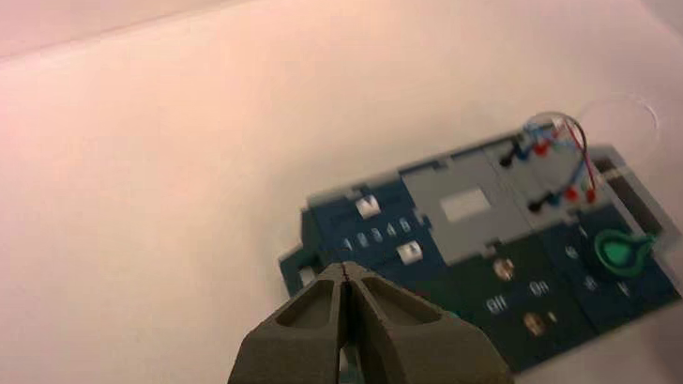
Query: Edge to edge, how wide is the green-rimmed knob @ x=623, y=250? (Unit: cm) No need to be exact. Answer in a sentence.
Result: The green-rimmed knob @ x=623, y=250 has a width of 5 cm.
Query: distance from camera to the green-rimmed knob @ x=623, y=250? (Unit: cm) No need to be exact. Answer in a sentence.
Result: The z-distance from the camera to the green-rimmed knob @ x=623, y=250 is 38 cm.
